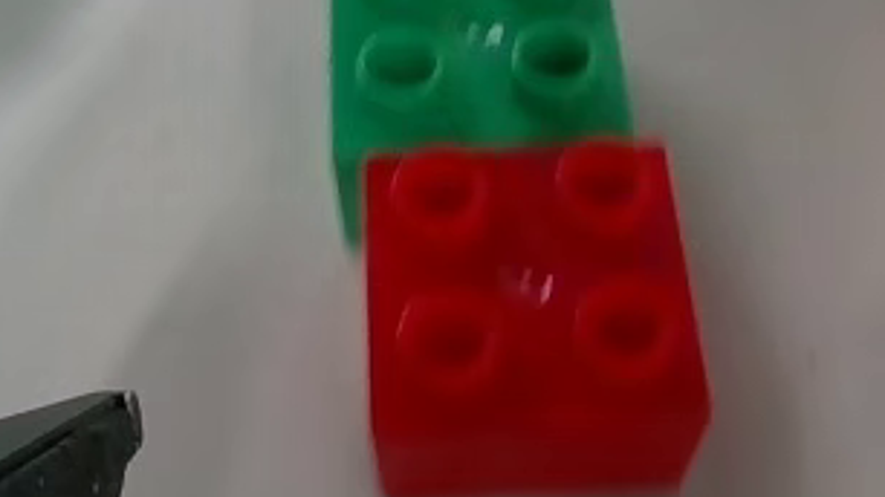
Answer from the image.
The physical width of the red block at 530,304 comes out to 3.0 centimeters.
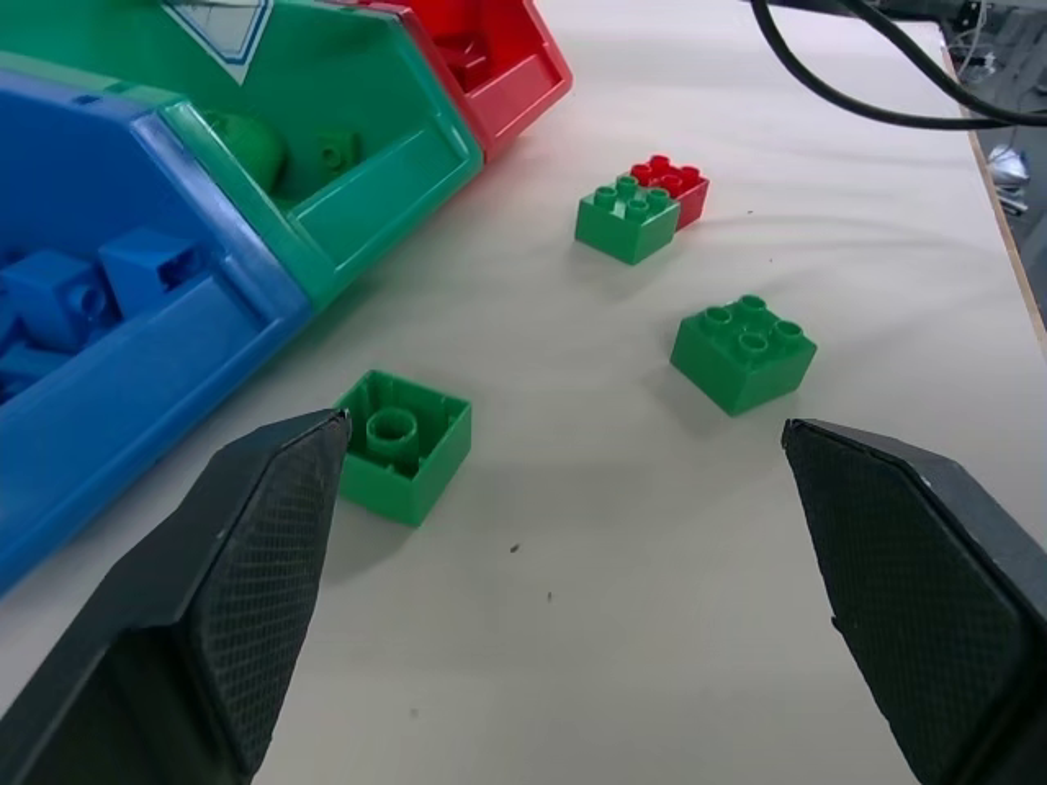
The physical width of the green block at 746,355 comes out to 4.0 centimeters.
